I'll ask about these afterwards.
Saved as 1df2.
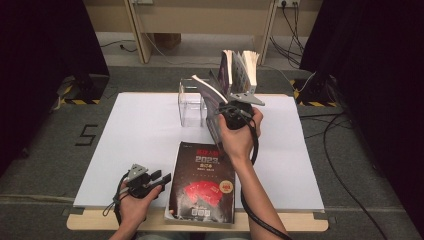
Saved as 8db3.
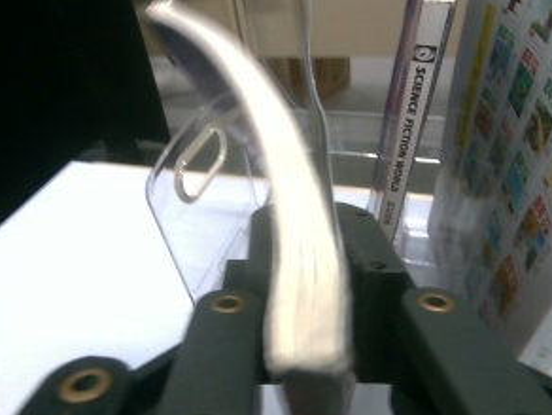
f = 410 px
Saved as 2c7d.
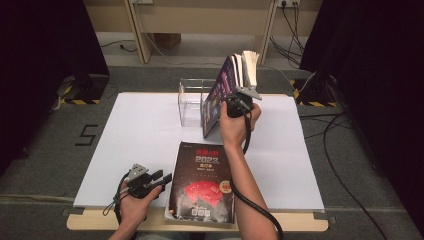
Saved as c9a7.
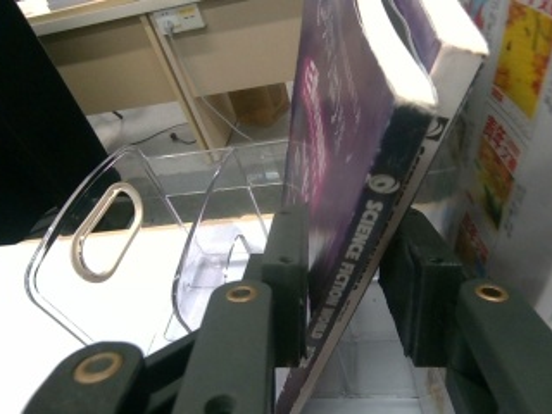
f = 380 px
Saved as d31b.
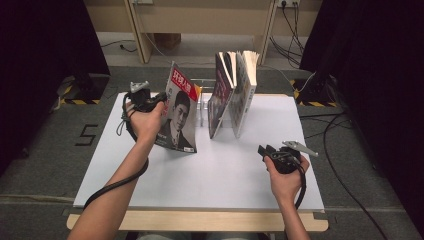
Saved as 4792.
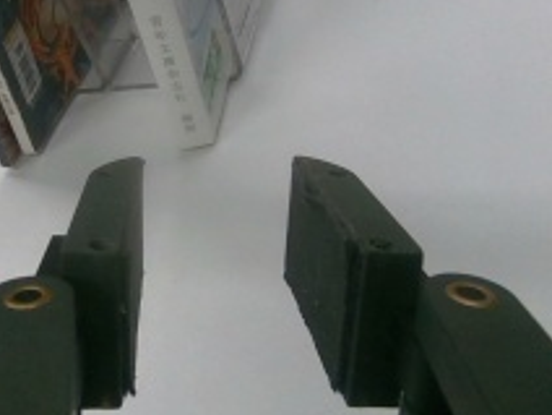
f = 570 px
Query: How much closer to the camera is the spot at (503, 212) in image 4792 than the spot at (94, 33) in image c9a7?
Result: 1.27 m.
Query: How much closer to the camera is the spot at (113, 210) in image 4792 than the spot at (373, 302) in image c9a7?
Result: 0.22 m.
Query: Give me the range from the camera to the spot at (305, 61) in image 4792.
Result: Around 0.28 m.
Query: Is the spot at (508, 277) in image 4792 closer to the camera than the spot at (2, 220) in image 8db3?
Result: Yes.
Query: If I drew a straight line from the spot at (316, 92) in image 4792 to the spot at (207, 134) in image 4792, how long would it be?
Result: Around 0.06 m.
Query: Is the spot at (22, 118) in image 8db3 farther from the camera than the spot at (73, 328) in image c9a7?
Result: Yes.
